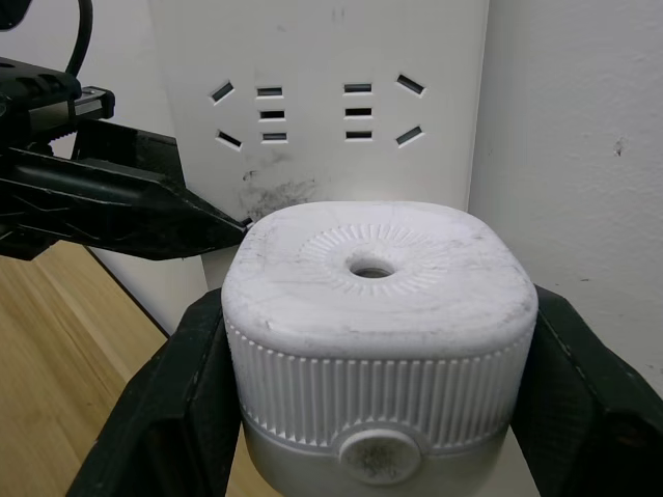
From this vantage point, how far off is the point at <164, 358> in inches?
2.6
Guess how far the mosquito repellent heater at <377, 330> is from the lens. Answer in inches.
2.4
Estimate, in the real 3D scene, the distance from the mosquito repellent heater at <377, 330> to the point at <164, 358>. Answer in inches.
1.4
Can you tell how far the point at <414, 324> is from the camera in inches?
2.4
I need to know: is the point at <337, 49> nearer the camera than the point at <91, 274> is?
Yep.
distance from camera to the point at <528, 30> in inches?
4.2
